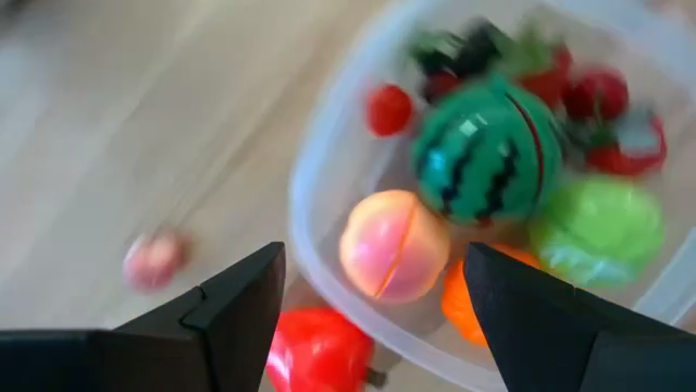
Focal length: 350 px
Tell me: which way should the gripper move sideways to avoid the striped watermelon, left or right?
Answer: left
Is the cherry tomato near (389, 107) close enough for the gripper's fingertips, given they can travel 10 cm at most?
Answer: yes
To move toward the striped watermelon, should the gripper go up or down in the image?
Answer: up
